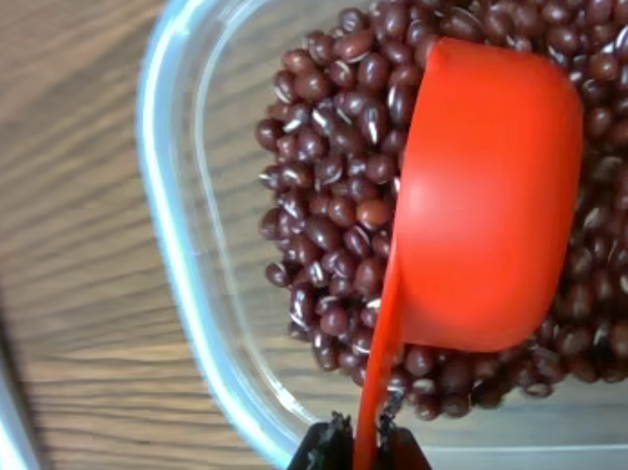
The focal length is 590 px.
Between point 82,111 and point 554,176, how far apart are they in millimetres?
199

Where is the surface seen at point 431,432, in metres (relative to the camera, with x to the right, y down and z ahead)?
(0.039, 0.065, 0.188)

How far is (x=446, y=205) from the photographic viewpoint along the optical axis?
0.304ft

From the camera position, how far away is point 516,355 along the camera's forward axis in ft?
0.405

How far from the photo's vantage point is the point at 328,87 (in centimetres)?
13.7

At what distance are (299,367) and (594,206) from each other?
12.5cm

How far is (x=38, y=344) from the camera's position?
279 mm

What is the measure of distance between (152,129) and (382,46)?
0.053 metres

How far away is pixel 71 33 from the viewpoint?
0.236m

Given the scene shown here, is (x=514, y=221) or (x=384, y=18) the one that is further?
(x=384, y=18)

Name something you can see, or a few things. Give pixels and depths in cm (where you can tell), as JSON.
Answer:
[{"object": "orange scoop", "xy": [485, 190], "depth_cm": 9.1}, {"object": "clear plastic tub", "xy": [201, 281]}]

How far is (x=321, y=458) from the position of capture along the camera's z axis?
76 millimetres

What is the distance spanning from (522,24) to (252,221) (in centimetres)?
11.6

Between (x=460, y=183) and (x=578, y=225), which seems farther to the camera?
(x=578, y=225)

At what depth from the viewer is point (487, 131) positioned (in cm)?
9.3

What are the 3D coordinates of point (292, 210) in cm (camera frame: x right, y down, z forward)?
(-0.5, -0.6, 14.2)

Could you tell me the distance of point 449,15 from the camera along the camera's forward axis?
128mm

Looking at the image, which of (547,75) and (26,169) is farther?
(26,169)
